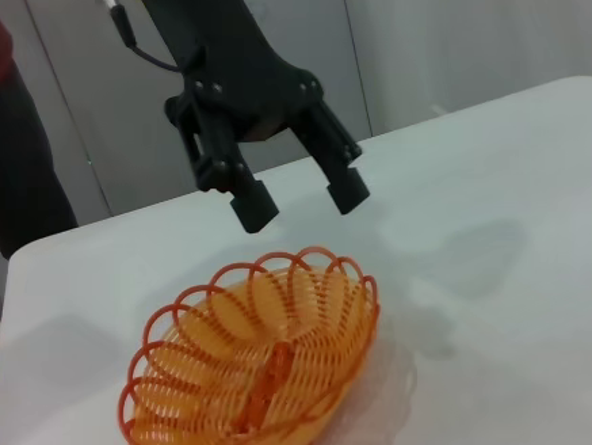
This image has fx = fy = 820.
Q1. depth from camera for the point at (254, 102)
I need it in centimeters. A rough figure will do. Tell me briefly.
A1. From the lens, the point at (254, 102) is about 44 cm away.

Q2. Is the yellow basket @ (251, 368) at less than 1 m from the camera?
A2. Yes

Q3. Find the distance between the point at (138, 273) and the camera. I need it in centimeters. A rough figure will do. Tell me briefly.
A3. The point at (138, 273) sits 68 cm from the camera.

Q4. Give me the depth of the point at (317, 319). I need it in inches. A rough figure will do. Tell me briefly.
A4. Relative to the camera, the point at (317, 319) sits at a depth of 20 in.

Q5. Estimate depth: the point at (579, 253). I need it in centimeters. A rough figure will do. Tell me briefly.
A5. The range from the camera to the point at (579, 253) is 57 cm.

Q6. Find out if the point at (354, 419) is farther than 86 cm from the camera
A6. No

